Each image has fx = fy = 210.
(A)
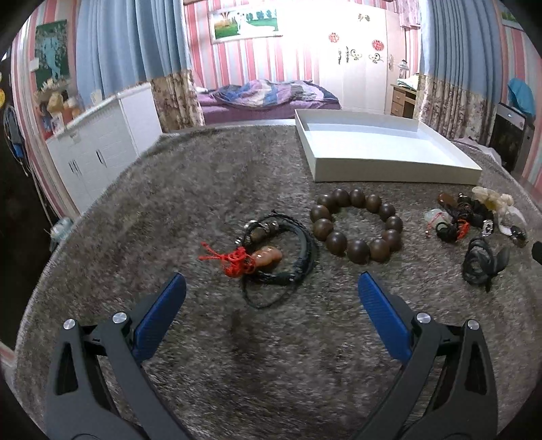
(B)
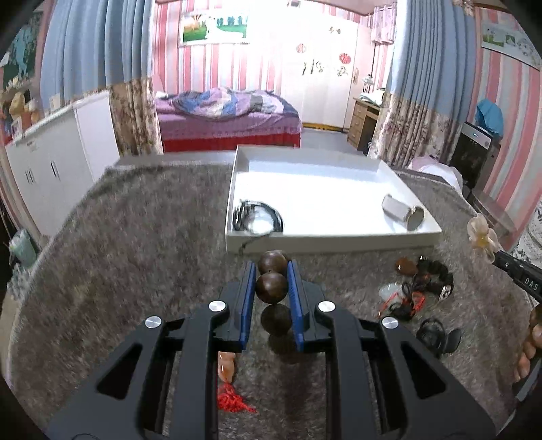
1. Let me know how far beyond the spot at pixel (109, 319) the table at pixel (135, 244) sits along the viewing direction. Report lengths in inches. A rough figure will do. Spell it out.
three inches
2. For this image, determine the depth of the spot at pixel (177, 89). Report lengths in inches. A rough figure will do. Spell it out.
one hundred twenty-five inches
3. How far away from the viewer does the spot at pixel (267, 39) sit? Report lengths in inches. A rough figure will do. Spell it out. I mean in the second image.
one hundred eight inches
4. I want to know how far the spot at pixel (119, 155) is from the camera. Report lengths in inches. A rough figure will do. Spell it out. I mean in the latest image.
forty-three inches
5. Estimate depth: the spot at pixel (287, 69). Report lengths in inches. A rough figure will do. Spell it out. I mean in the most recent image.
one hundred ten inches
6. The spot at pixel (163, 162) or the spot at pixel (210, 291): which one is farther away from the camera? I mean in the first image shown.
the spot at pixel (163, 162)
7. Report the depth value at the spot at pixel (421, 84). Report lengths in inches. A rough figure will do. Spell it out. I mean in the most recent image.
forty-three inches
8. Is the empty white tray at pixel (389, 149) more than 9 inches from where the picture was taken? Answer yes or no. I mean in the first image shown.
yes
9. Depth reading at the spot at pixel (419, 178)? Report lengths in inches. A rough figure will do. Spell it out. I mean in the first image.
nine inches
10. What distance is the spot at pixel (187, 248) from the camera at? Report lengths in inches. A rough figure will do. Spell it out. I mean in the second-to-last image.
seven inches
